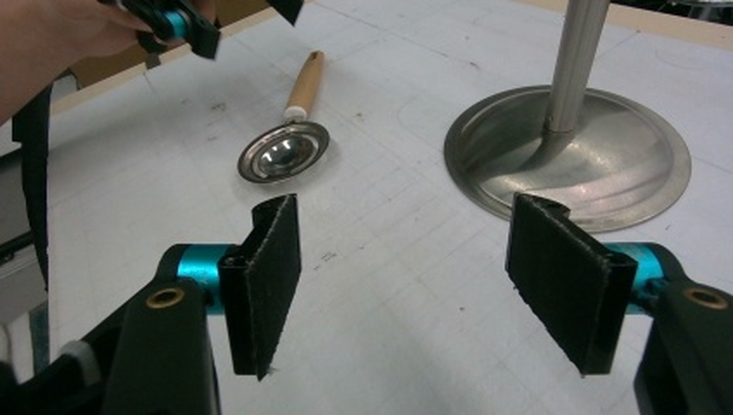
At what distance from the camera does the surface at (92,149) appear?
37.5 centimeters
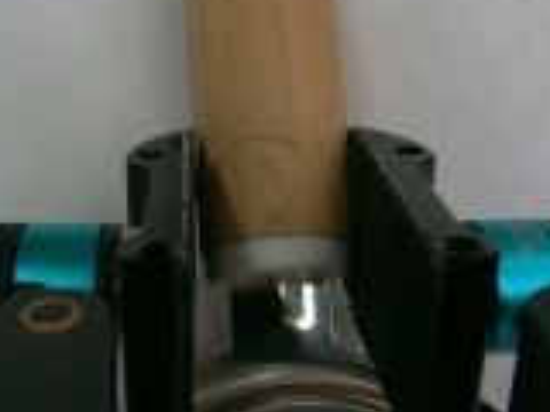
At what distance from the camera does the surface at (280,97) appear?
8.9 centimeters
